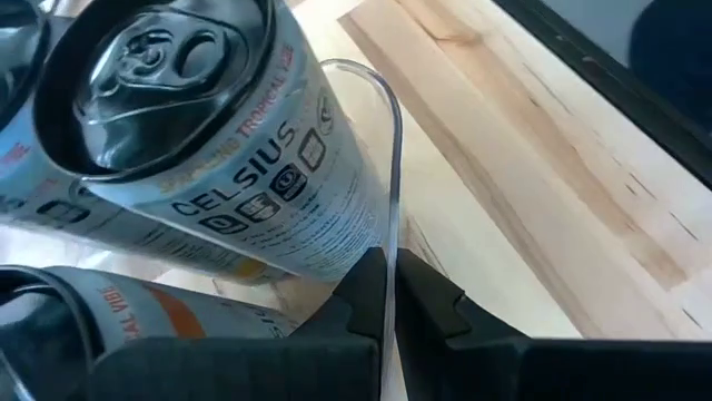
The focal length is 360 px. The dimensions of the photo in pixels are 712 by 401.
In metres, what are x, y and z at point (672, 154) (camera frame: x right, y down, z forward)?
(0.143, -0.022, 0.162)

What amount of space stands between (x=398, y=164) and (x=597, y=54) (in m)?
0.116

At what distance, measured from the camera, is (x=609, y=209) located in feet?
0.531

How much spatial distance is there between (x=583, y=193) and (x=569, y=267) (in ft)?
0.118

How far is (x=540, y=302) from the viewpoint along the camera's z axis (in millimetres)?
158

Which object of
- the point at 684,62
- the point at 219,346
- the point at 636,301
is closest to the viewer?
the point at 219,346

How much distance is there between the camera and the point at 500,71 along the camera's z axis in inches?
7.64

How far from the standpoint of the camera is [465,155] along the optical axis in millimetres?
185

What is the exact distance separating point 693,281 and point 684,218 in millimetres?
26

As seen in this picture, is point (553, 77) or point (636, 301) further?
point (553, 77)

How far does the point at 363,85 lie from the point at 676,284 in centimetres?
17.8

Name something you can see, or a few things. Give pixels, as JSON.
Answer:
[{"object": "can", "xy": [213, 146]}]

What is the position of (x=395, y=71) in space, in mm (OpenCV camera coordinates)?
(21, -76, 209)

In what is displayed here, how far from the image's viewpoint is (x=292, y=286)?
0.617ft

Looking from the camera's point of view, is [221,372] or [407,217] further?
[407,217]

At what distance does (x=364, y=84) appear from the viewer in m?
0.212

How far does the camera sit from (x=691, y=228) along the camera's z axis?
152mm

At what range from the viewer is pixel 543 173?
0.173 m
